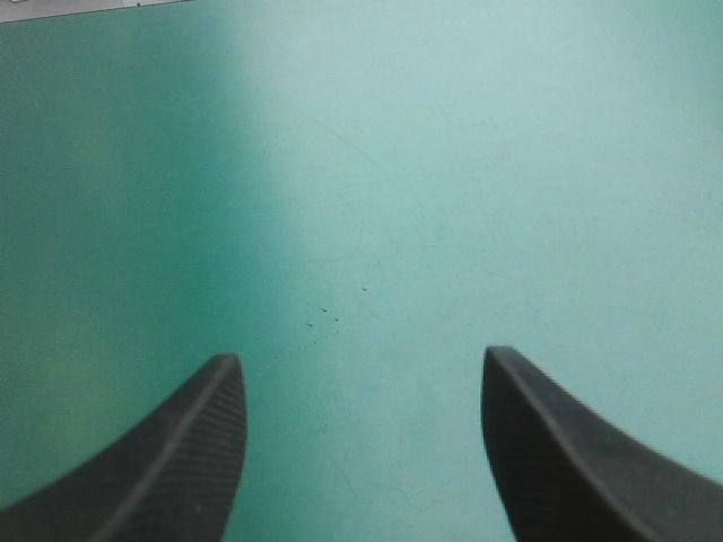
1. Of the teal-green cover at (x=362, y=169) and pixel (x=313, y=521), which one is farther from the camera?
the teal-green cover at (x=362, y=169)
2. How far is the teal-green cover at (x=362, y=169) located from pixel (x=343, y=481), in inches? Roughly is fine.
9 in
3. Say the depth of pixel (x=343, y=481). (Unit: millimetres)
280 mm
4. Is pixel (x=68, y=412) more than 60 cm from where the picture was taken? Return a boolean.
false
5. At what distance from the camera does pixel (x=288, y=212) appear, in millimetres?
395 mm
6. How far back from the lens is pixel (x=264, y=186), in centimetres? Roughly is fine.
41 cm
